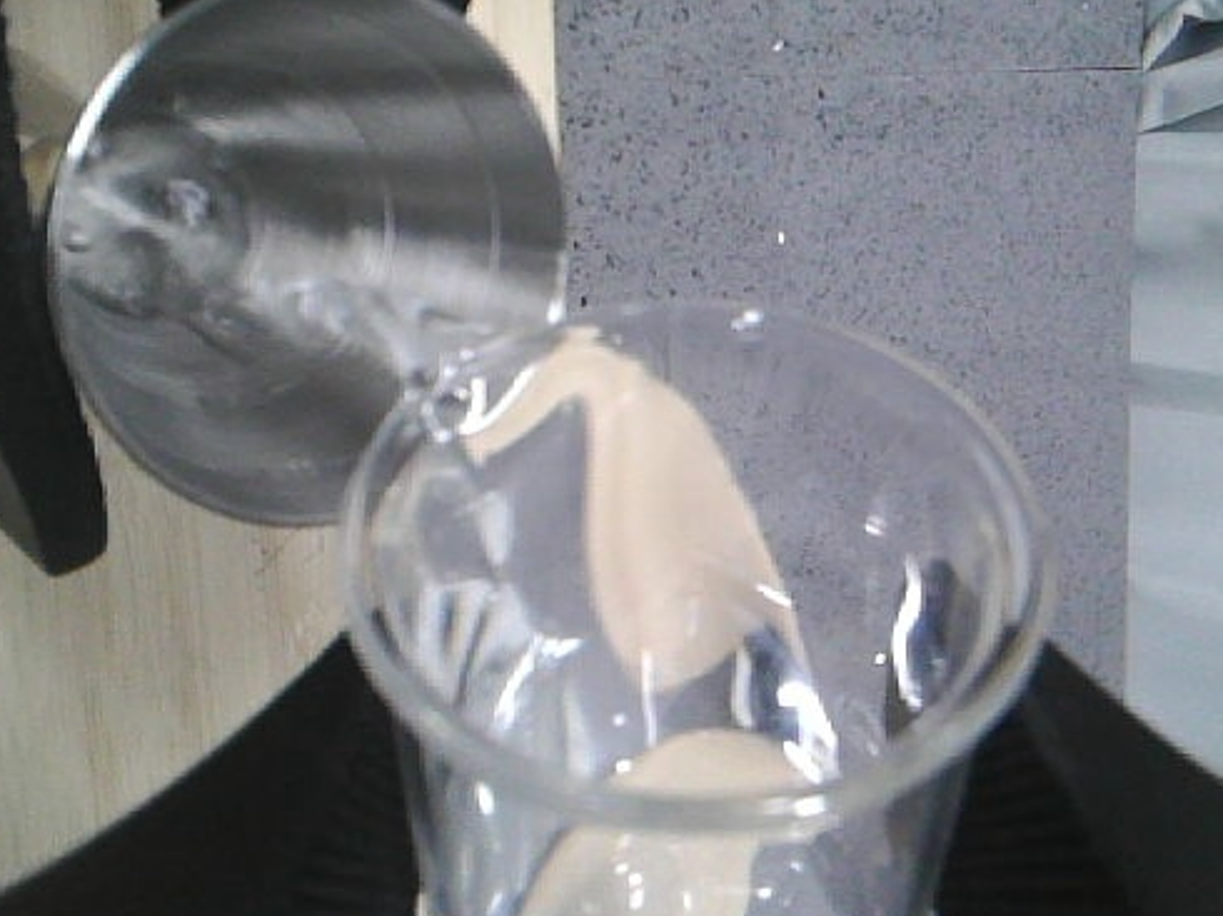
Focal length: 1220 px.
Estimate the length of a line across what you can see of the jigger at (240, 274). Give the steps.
True size ~ 4.2 cm
Endpoints: (93, 407), (490, 50)
Size in the image = sqrt((490 - 93)**2 + (407 - 50)**2) = 534 px
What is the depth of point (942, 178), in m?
0.43
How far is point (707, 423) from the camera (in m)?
0.10
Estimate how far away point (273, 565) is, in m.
0.25
